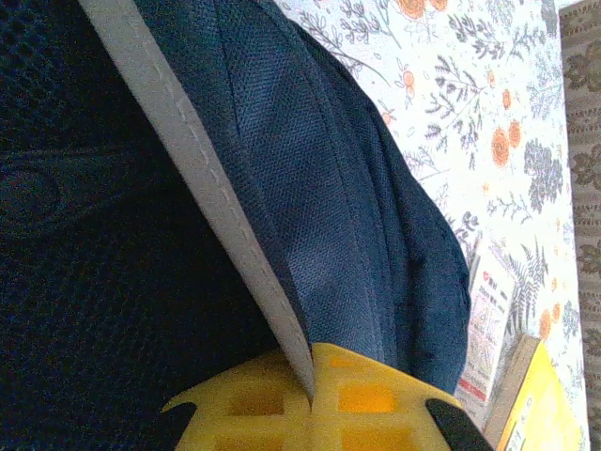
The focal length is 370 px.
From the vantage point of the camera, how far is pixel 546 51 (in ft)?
1.464

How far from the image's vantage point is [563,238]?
490 mm

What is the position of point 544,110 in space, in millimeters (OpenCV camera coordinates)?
(294, -141, 442)

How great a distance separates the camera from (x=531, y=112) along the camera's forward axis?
0.417 m

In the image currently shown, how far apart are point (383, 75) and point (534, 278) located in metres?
0.323

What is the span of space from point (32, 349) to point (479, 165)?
35.8 cm

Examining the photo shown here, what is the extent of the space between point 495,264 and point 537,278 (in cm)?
12.6

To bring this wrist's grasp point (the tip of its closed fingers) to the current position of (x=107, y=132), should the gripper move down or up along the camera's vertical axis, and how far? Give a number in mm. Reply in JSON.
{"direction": "up", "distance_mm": 52}

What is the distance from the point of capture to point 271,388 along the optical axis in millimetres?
70

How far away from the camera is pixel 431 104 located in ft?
0.953

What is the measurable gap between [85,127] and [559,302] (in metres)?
0.571

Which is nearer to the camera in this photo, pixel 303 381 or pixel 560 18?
pixel 303 381

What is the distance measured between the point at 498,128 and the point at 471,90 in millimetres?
59

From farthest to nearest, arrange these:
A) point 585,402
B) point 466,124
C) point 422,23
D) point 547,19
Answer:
point 585,402, point 547,19, point 466,124, point 422,23

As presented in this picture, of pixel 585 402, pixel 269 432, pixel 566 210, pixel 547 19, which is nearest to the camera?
pixel 269 432

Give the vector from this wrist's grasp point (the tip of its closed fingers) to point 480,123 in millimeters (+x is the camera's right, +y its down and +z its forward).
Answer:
(164, -131, 248)

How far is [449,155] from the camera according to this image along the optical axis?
30.7 centimetres

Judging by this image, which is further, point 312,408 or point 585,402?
point 585,402

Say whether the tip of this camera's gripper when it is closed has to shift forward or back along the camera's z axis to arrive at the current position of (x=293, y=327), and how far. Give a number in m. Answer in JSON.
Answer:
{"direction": "back", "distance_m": 0.027}

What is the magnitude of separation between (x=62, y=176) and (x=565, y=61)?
67.7cm

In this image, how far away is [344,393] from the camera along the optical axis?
70 mm

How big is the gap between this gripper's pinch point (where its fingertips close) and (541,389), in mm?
416

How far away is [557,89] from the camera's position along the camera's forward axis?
18.60 inches

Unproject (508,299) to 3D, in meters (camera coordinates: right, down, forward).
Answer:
(0.206, 0.074, 0.366)

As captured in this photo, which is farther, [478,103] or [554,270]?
[554,270]

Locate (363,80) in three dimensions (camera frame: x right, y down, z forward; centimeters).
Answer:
(4.0, -9.6, 24.1)

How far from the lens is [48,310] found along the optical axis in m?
0.063
